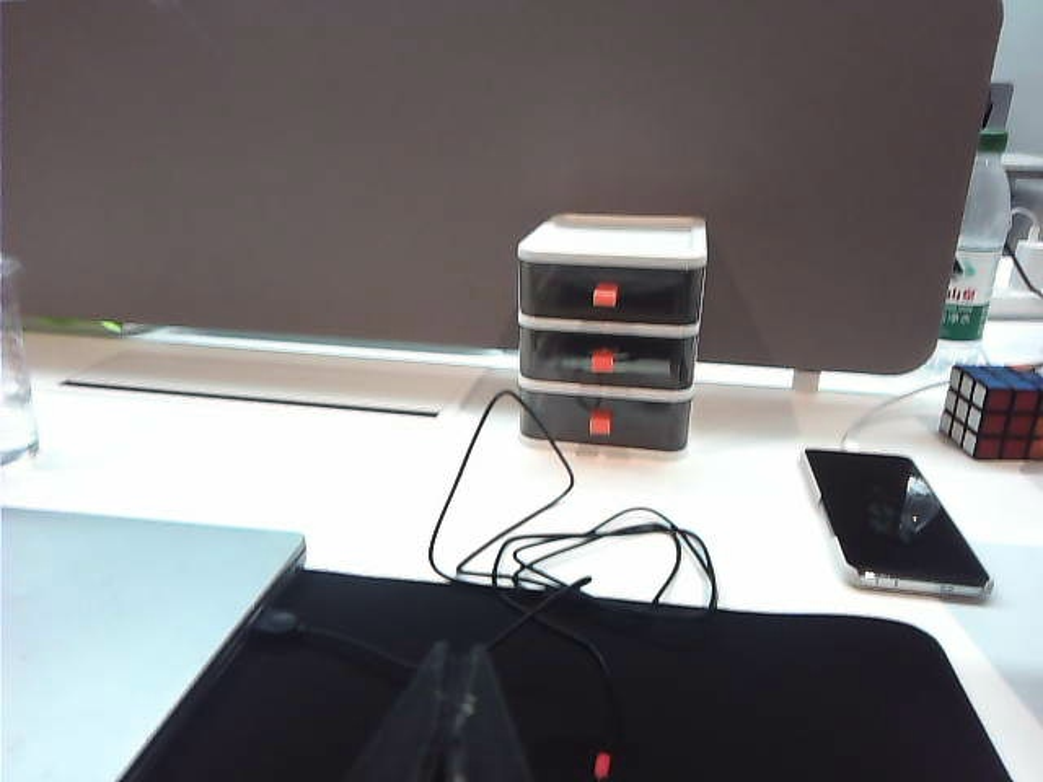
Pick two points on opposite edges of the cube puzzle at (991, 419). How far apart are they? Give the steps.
True size ≈ 7.2 cm
Edge pixels: (990, 459), (994, 366)
Size in the image = √((994 − 990)² + (459 − 366)²) = 93 px
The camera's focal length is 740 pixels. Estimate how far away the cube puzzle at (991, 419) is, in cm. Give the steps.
Depth = focal length × true size ÷ size in the image = 740 × 7.2 ÷ 93 = 57.3 cm
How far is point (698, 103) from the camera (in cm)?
61.5
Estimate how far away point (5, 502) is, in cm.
49.8
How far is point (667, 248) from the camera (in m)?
0.535
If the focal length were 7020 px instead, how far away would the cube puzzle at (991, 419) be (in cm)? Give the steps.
Depth = focal length × true size ÷ size in the image = 7020 × 7.2 ÷ 93 = 543.5 cm
